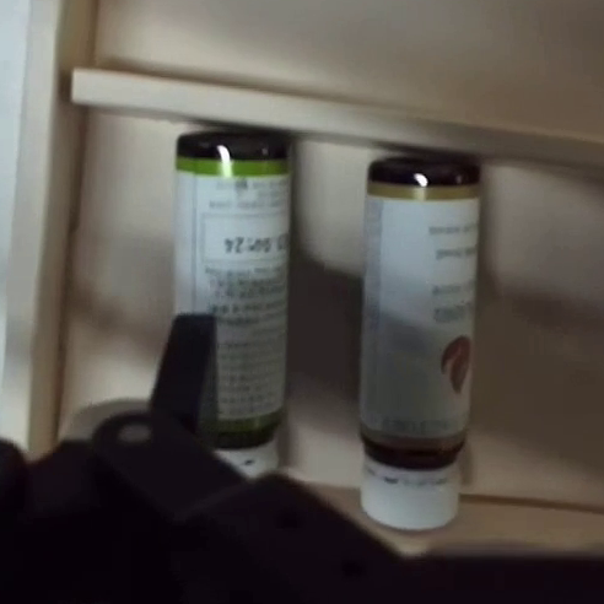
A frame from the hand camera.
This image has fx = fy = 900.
Prompt: On a mirror-reversed display of this view, which side of the green-banded bottle at pixel (x=248, y=233) would the brown-banded bottle at pixel (x=416, y=307) show up on, left or right?
Response: left

Prompt: The arm sets a ruler down so it separates the green-banded bottle at pixel (x=248, y=233) from the brown-banded bottle at pixel (x=416, y=307). Which side of the ruler is the brown-banded bottle at pixel (x=416, y=307) on in the image, right or left?
Response: right

